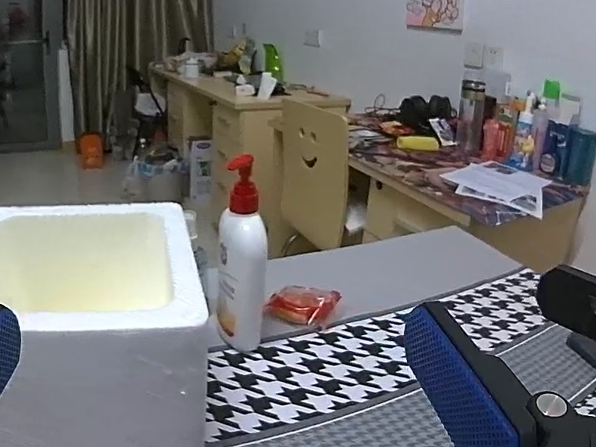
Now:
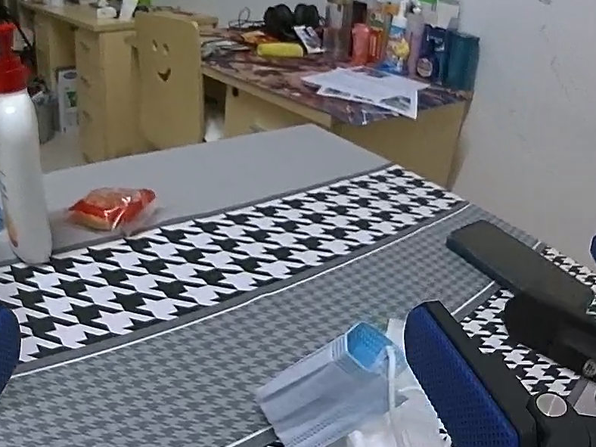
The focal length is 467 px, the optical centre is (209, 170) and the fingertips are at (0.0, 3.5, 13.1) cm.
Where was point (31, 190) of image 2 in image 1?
[257, 294]
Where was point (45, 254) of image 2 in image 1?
[254, 344]
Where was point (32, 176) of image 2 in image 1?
[260, 283]
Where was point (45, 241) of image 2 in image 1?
[257, 334]
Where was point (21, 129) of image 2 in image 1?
[256, 244]
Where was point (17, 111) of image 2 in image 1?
[251, 229]
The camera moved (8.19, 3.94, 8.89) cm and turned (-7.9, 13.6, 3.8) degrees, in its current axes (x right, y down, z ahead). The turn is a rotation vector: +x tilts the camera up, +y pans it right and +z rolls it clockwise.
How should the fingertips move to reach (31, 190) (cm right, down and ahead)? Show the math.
Match in image 1: (257, 294)
Lens distortion: too large to triangulate
Estimated depth ≈ 33.3 cm
Right of the camera ≈ -13.4 cm
Down from the camera ≈ 1.6 cm
Offset = (right, down, depth) - fingertips = (-13.4, 1.6, 33.3) - (0.0, 3.5, 13.1) = (-13.4, -1.9, 20.2) cm
Would closing now pinch that exact spot? no
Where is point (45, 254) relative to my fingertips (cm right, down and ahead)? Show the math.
Match in image 1: (254, 344)
Lens distortion: too large to triangulate
Estimated depth ≈ 35.9 cm
Right of the camera ≈ -13.4 cm
Down from the camera ≈ 6.9 cm
Offset = (right, down, depth) - fingertips = (-13.4, 6.9, 35.9) - (0.0, 3.5, 13.1) = (-13.4, 3.4, 22.8) cm
Would closing now pinch that exact spot? no
